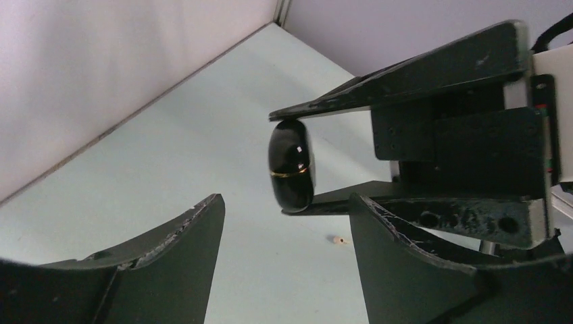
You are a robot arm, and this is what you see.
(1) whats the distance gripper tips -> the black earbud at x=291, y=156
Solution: approx. 0.02 metres
